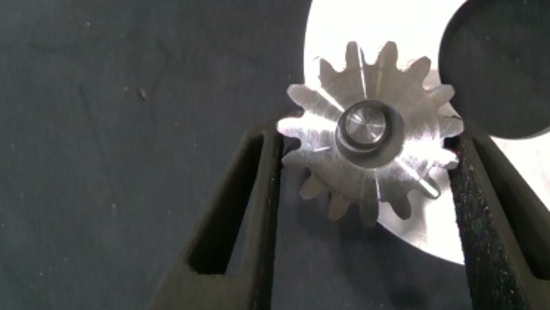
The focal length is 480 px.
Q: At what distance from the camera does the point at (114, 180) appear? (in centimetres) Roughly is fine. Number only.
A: 18
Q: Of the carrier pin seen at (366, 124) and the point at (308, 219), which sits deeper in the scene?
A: point at (308, 219)
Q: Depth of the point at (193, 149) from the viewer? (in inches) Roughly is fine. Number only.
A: 7
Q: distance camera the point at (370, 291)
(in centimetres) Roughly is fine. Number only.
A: 17
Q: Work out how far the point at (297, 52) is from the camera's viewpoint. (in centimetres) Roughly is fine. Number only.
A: 17
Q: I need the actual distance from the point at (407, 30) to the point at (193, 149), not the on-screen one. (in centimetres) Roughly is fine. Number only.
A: 8
